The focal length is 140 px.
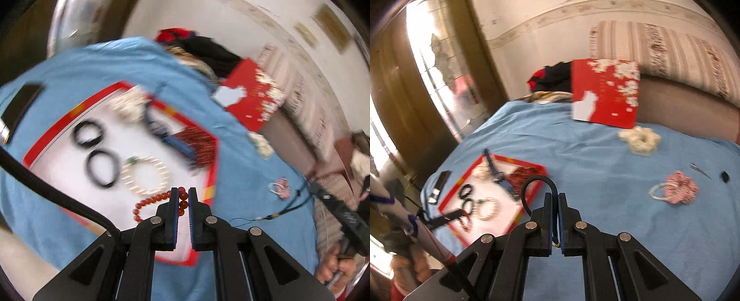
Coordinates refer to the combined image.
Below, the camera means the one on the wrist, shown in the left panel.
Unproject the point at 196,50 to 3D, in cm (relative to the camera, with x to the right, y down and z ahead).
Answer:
(6.5, -52.7, 57.7)

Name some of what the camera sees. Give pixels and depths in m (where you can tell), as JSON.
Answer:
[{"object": "red bead bracelet", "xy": [153, 201]}, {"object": "red box", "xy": [246, 92], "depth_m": 0.471}, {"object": "pearl bracelet", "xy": [146, 176]}]

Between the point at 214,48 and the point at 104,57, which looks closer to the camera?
the point at 104,57

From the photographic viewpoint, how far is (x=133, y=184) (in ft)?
0.619

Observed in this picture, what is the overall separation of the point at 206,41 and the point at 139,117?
669 mm

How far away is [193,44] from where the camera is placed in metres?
0.572

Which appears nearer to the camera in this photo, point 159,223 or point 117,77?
point 159,223

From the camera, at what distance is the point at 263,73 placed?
42.3cm

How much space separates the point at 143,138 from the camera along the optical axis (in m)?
0.242

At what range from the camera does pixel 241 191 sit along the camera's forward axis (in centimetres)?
31.2

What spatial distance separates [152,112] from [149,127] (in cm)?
5.5

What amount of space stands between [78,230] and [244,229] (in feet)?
0.985

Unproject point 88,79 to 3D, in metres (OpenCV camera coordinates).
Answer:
(-0.227, -0.179, 0.247)

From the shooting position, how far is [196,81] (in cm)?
50.6

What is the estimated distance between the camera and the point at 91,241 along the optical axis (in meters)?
0.122

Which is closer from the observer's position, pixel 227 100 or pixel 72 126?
pixel 72 126

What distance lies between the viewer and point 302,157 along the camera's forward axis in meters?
0.609

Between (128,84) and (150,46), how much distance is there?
343mm
